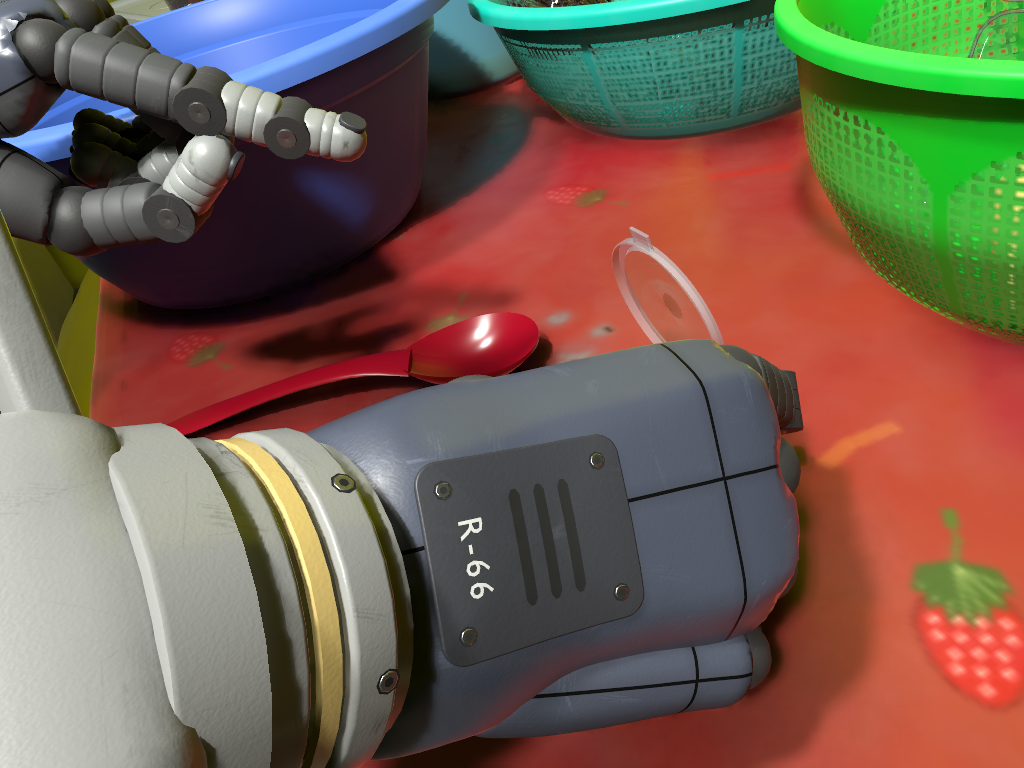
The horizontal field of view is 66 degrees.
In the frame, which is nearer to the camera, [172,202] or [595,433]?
[595,433]

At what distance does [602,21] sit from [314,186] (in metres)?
0.172

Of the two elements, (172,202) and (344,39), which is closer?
(172,202)

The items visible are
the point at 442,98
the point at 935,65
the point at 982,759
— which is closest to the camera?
the point at 982,759

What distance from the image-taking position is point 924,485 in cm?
24.0

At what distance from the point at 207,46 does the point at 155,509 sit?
0.570m

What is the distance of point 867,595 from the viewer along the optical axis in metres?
0.216

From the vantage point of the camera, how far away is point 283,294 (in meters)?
0.447

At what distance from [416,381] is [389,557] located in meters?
0.230

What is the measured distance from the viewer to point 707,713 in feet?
0.657

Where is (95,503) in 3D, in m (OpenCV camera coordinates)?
(-0.053, 0.015, 0.099)

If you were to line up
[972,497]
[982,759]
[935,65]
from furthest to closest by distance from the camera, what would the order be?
[972,497], [935,65], [982,759]

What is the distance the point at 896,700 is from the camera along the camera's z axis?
19.2 cm

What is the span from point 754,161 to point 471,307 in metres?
0.188

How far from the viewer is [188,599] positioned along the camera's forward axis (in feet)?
0.311

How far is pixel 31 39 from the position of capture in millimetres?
219

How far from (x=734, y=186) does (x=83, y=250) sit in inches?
12.48

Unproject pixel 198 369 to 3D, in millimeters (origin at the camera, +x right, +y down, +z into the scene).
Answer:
(-160, -7, 400)

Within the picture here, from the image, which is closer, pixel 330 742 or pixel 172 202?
pixel 330 742

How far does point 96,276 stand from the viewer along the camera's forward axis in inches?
62.26

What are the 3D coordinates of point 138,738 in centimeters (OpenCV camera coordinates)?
(-4.2, 4.0, 8.7)

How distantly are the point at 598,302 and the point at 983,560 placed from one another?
0.194m

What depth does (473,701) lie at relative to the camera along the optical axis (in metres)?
0.136
